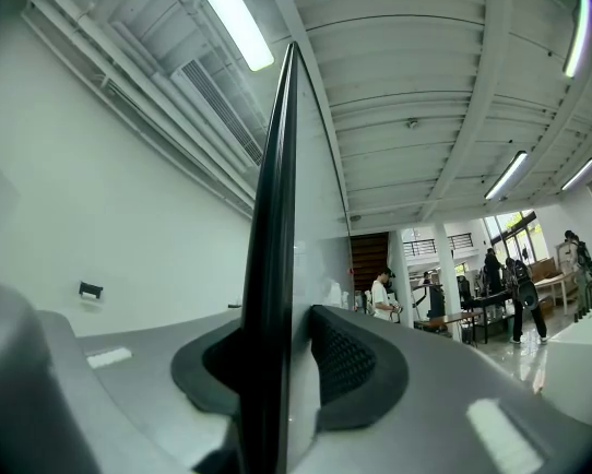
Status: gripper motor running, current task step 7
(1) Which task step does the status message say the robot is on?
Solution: Step 7
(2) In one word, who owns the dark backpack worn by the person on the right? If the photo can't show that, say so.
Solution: Unknown
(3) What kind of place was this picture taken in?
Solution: It's a large indoor room with pale walls and a high white ceiling.
(4) Does the surface at x=178, y=220 appear deeper in the image than the point seen at x=272, y=203?
Solution: yes
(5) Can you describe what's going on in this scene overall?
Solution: A wide, distorted view shows a tall dark edge rising up the middle, with grey parts of the gripper in the foreground. On the right, several people are standing in a bright open room near tables and white columns. Long lights hang from the ceiling, and there is a tall window in the background.
(6) I'd like to know which is nearer the camera: the surface at x=436, y=184 or the surface at x=162, y=203.
Solution: surface at x=162, y=203
(7) Depth to the surface at x=367, y=119, please. Give it in cm. Round it. Just the number.
Solution: 127
